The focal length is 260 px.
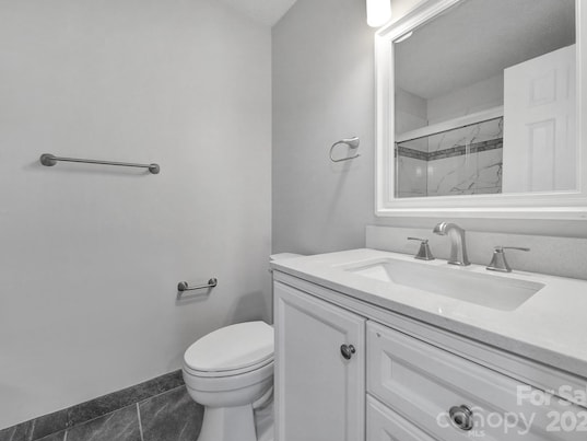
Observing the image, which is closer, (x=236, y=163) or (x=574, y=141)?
(x=574, y=141)

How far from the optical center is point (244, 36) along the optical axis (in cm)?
165

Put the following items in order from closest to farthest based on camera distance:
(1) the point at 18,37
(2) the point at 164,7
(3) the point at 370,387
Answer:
(3) the point at 370,387 → (1) the point at 18,37 → (2) the point at 164,7

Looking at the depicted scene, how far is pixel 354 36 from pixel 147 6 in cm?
110

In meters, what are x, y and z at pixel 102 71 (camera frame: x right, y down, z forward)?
(-0.94, -0.72, 1.19)

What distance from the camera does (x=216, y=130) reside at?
1549mm

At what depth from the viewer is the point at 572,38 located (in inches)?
27.3

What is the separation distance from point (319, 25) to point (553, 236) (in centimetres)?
142

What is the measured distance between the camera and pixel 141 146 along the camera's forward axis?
1.30m

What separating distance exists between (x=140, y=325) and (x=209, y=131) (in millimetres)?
1146

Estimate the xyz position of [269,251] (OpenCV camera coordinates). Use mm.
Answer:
(-180, 218, 1827)

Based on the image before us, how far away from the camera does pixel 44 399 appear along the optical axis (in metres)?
1.08

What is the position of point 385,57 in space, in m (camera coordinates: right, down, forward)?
(0.38, -0.69, 1.10)

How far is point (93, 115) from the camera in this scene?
117 centimetres

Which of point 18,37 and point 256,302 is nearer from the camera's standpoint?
point 18,37

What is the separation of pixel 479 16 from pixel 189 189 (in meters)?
1.44

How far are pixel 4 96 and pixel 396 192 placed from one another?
167 cm

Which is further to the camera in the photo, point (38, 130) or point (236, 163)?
point (236, 163)

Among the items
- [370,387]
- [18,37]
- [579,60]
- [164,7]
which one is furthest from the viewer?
[164,7]

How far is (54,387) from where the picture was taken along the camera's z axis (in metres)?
1.10

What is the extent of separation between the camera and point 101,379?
1214 millimetres

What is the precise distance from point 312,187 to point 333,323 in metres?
0.95

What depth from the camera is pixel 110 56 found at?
47.6 inches
